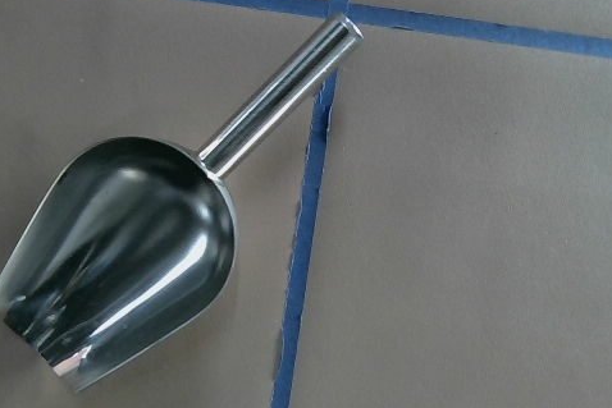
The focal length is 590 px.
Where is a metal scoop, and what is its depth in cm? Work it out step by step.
Pixel: (122, 251)
Endpoints: (29, 344), (351, 22)
Span in the image = √((351 - 29)² + (344 - 22)²) = 455 px
Real span ≈ 23.5 cm
Depth = focal length · real span / span in the image = 590 · 23.5 / 455 = 30.5 cm
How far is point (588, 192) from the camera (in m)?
0.326
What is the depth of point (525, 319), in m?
0.330
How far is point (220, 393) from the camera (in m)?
0.334
